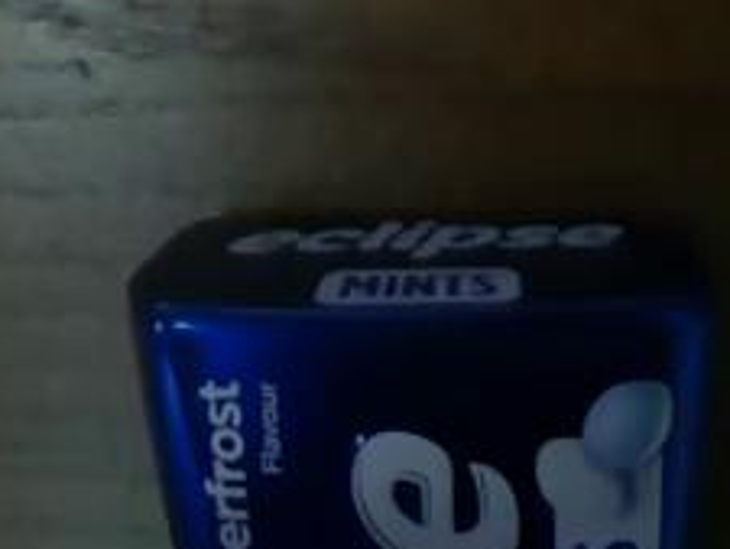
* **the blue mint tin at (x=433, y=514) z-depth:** 0.07 meters.
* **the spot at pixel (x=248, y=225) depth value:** 0.09 meters.
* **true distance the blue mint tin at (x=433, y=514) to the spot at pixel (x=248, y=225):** 0.03 meters.
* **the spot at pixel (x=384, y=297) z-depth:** 0.07 meters.
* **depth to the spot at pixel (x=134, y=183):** 0.09 meters.
